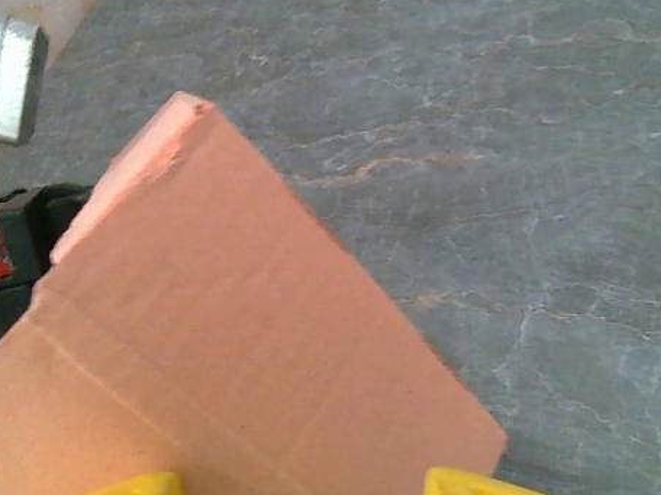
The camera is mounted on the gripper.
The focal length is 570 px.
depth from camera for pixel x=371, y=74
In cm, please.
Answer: roughly 45.4 centimetres
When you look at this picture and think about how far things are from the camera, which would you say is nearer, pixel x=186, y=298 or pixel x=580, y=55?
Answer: pixel x=186, y=298
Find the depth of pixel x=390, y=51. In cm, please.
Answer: roughly 45.5 centimetres
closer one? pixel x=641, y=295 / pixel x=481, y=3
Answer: pixel x=641, y=295
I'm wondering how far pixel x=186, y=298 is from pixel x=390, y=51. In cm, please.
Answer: roughly 40.5 centimetres
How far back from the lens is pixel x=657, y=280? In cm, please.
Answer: roughly 31.8 centimetres
